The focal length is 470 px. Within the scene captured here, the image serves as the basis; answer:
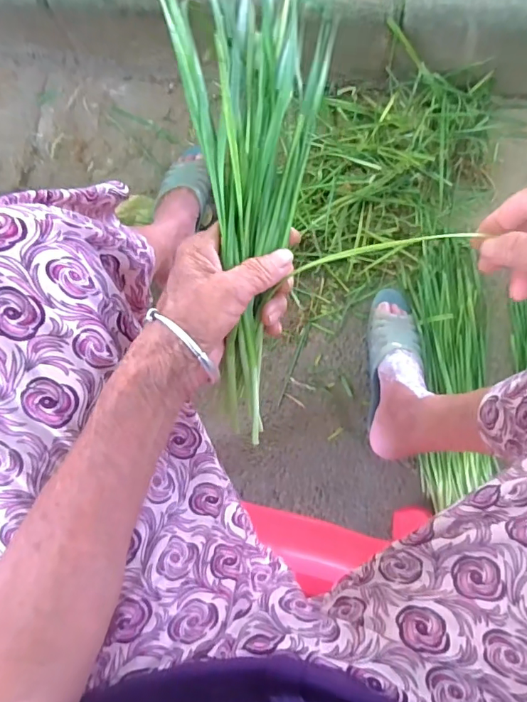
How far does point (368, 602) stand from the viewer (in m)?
0.334

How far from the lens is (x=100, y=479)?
0.269 metres

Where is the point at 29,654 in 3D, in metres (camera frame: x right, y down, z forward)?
(-0.119, 0.154, 0.244)

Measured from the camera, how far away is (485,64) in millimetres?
688

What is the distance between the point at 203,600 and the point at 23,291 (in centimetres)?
22.6

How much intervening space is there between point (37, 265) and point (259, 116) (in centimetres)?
16.9

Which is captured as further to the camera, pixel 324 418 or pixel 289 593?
pixel 324 418

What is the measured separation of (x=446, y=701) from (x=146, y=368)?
26.4 cm

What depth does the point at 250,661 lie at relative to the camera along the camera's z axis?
0.909ft

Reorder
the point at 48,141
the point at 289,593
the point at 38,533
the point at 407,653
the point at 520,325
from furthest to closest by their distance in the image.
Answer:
the point at 48,141
the point at 520,325
the point at 289,593
the point at 407,653
the point at 38,533

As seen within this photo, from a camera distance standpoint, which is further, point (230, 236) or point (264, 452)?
point (264, 452)

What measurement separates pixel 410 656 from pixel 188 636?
0.140m

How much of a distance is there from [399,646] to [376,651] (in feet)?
0.049

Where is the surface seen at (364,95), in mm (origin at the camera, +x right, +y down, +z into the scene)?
(163, -411, 757)

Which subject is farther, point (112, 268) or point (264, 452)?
point (264, 452)

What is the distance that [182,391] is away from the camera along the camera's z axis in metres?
0.295

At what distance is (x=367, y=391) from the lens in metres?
0.704

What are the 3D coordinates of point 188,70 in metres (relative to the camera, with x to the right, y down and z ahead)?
(-0.049, -0.183, 0.309)

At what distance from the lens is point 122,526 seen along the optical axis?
0.276 m

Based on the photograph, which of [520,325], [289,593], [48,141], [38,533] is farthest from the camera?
[48,141]

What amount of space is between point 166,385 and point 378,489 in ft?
1.668

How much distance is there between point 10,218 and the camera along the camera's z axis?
291 mm

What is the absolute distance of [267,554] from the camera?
0.393 m
